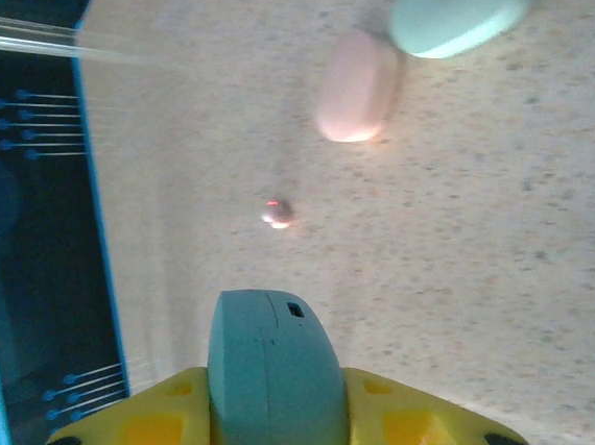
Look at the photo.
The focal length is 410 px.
**how wide would u say the pink earbud is
Give it in mm. No need to be exact. Answer in JSON.**
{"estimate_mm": 39}

**Which lies at the greater depth: the light blue pebble-shaped charging case at [274, 381] or the mint case at [455, 18]? Answer in JSON.**
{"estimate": "mint case"}

**What's the straight distance from the mint case at [455, 18] over to the pink earbud at [356, 89] in mm? No need to be exact. Answer in JSON.**
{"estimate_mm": 59}

